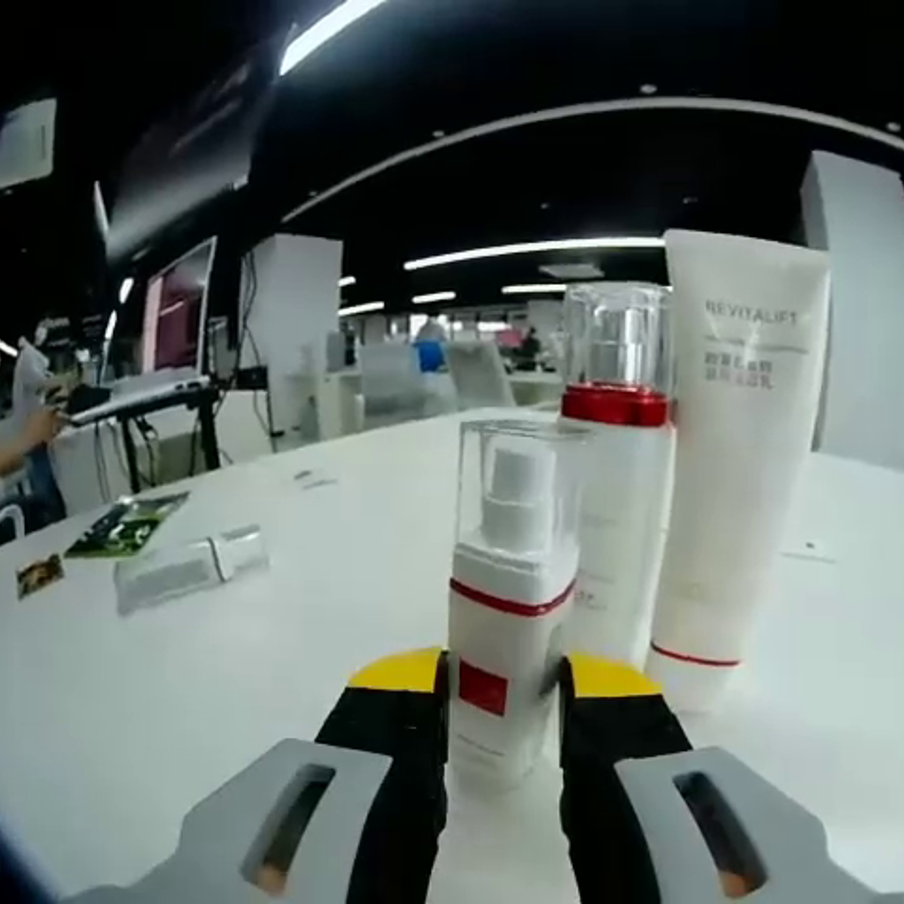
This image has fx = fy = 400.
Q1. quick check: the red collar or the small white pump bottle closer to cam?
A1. The small white pump bottle.

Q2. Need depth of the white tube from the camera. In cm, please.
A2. 10.9 cm.

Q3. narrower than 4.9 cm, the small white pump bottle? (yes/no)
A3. Yes.

